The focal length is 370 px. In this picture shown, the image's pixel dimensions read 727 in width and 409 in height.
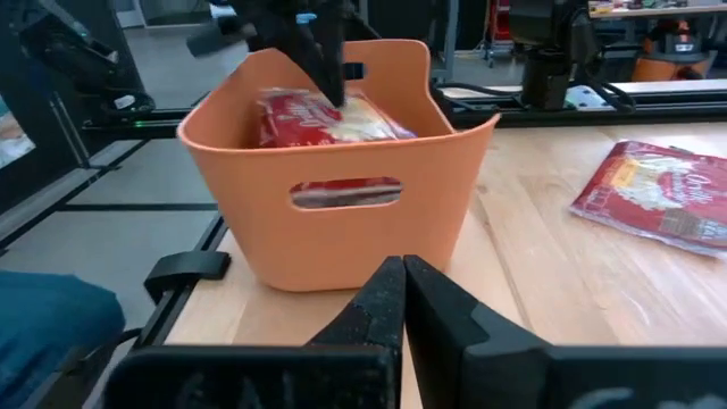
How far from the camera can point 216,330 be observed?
23.5cm

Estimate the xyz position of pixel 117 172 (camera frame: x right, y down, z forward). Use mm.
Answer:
(-1551, -211, 2284)

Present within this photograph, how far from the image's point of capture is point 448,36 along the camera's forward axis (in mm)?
2586

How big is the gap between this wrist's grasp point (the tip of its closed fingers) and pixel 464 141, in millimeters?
99

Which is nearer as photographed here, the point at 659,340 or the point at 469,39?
the point at 659,340

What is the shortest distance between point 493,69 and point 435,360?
3.796 metres

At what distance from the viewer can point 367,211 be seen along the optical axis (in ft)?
0.674

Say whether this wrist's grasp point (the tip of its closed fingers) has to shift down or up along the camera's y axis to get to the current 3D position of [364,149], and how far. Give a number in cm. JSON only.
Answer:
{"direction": "up", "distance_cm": 4.6}

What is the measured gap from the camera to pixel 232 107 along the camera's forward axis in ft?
0.960

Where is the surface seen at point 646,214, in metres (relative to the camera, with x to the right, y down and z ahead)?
(0.231, 0.007, 0.299)

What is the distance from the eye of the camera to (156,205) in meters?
1.924

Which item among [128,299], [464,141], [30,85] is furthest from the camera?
[30,85]

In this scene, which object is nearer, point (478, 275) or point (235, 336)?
point (235, 336)

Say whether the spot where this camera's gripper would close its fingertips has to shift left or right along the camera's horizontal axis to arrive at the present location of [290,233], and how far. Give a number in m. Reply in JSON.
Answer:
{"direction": "left", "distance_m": 0.054}

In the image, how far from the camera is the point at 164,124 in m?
0.510

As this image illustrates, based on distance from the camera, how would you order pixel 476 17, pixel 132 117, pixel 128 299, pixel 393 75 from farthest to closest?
pixel 476 17 > pixel 128 299 > pixel 132 117 > pixel 393 75

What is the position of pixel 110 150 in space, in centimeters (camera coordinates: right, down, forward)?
(-178.4, -38.7, 255.5)

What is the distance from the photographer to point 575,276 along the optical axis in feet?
0.849

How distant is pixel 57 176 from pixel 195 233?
3.872ft

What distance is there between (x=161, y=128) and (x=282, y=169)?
414 mm

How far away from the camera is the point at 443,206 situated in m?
0.212

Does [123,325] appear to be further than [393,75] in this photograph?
Yes

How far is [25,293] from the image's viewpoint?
480 millimetres

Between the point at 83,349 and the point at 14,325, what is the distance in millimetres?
388

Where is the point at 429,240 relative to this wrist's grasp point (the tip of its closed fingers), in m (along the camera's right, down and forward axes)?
(0.030, 0.003, 0.120)

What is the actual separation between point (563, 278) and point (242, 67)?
0.315 m

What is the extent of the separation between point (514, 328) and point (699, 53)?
327.4cm
